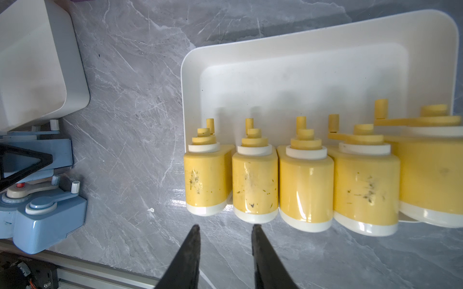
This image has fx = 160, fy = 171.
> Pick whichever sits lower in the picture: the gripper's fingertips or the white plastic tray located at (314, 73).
The gripper's fingertips are lower in the picture.
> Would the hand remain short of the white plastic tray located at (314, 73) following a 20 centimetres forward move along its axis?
nope
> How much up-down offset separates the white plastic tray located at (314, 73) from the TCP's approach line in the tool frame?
That's 6.7 centimetres up, gripper frame.
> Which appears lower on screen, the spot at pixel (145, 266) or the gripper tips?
The spot at pixel (145, 266) is lower in the photo.
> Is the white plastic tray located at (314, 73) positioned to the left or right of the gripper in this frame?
I'd say right.
